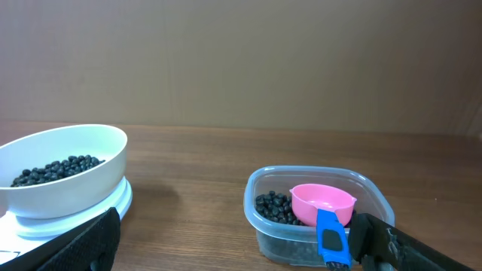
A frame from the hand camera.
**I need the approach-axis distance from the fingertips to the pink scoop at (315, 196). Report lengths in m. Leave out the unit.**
0.186

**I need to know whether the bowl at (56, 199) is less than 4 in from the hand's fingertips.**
No.

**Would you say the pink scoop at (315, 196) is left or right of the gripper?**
right

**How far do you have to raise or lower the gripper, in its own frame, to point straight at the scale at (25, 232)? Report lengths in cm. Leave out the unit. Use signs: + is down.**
+14.9

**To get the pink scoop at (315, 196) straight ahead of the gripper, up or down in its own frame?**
down

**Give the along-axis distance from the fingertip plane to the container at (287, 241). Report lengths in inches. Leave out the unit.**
4.4

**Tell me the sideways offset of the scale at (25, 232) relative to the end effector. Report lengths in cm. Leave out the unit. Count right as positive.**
-24.7

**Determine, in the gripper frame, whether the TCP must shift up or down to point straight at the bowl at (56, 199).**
down

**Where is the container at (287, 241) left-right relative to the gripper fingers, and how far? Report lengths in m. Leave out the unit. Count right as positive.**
+0.050

